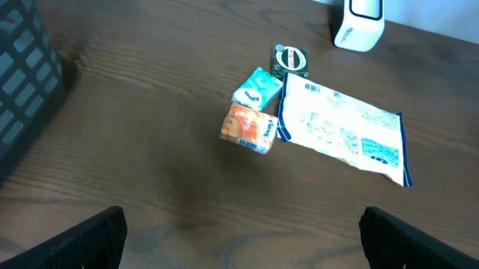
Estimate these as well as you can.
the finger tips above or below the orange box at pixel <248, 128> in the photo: below
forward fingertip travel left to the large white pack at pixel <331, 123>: 26 cm
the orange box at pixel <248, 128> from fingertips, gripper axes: right 1 cm / down 7 cm / forward 24 cm
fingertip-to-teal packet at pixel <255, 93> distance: 29 cm
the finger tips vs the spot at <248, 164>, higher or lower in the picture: lower
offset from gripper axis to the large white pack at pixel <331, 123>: right 13 cm / down 7 cm
